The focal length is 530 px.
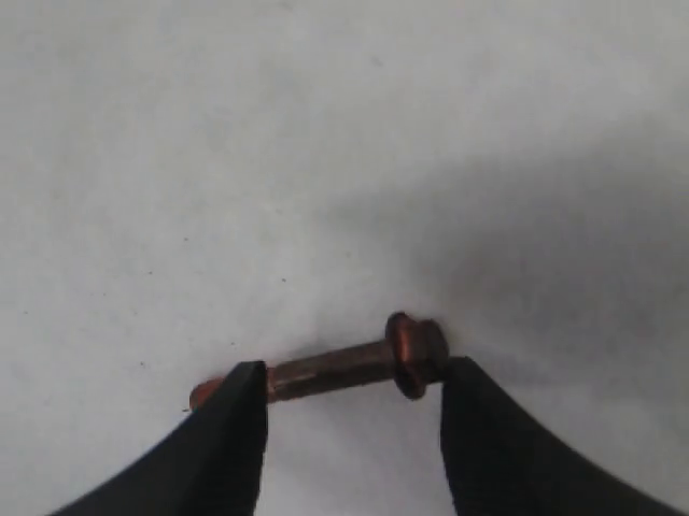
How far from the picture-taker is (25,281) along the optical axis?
0.147 meters

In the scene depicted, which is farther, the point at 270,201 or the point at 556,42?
the point at 270,201

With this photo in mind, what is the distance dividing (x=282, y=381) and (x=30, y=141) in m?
0.085

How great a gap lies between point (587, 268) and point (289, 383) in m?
0.077

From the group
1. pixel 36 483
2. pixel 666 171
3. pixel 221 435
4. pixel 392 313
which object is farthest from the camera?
pixel 36 483

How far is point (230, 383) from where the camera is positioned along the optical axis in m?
0.102

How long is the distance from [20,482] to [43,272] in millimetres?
94

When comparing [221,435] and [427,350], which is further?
[427,350]

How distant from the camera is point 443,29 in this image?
103mm

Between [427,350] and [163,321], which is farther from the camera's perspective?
[163,321]

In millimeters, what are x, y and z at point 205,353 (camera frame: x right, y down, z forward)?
(-40, 33, 148)

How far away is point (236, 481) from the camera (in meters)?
0.099

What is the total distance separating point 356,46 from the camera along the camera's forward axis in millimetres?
107

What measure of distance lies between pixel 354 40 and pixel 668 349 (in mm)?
99

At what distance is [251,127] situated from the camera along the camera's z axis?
11.8 centimetres

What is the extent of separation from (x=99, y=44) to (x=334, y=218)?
0.064m

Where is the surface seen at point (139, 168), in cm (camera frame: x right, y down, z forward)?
(-5.0, -1.6, 12.7)

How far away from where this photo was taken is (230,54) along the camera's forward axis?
112 mm

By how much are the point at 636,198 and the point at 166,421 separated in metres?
0.142

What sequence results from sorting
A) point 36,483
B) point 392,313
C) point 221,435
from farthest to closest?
point 36,483 > point 392,313 > point 221,435

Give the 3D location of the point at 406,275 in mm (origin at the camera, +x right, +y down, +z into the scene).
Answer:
(13, 10, 127)

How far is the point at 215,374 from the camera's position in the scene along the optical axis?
0.493ft

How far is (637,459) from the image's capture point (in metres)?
0.139
